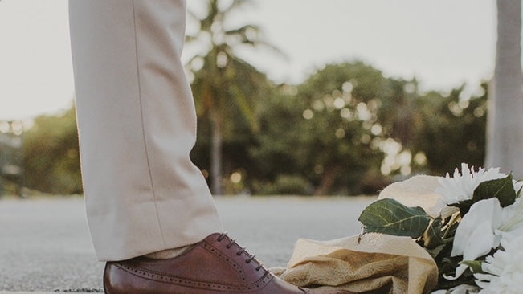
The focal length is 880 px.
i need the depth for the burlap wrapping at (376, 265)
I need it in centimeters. 98.1
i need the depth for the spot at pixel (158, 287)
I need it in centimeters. 93.4
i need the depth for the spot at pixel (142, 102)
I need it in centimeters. 91.8
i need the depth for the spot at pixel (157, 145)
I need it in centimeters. 92.5
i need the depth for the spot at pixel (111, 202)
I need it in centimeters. 93.5
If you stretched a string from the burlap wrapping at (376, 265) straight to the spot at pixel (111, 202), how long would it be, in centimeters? 30.1
